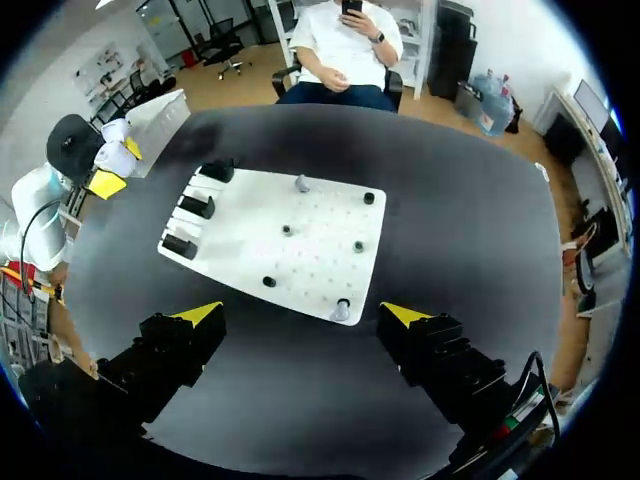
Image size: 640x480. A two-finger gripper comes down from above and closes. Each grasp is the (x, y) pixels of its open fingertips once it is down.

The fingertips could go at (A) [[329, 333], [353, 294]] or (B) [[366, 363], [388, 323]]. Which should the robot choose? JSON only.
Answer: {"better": "A", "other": "misses"}

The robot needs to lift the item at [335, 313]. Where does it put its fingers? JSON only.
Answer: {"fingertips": [[326, 303], [356, 324]]}

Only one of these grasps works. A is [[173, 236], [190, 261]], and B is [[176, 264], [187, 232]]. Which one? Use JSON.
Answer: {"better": "B", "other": "finger_hits_object"}

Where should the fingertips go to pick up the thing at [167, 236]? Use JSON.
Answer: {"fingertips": [[178, 263], [190, 235]]}

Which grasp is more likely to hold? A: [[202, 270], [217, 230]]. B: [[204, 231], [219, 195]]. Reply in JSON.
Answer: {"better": "B", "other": "misses"}

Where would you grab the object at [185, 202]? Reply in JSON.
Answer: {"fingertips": [[195, 230], [208, 193]]}

